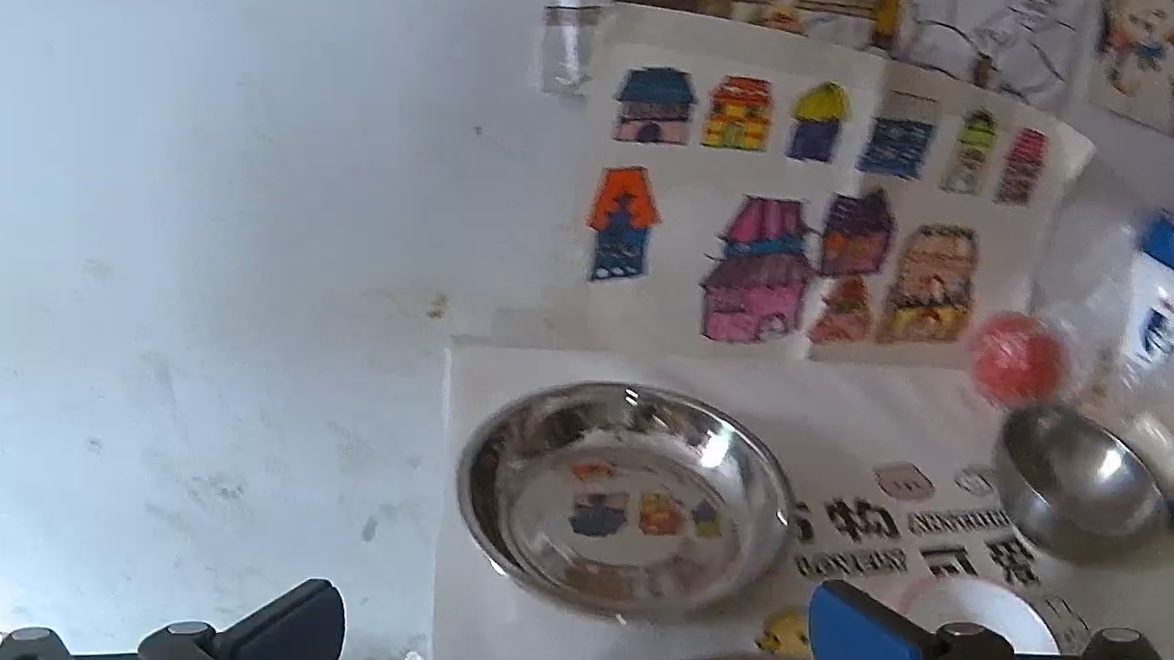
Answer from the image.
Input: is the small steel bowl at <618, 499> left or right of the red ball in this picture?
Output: left
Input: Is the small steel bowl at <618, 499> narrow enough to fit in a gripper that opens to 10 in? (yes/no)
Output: yes
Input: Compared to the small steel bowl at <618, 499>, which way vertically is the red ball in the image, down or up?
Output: up
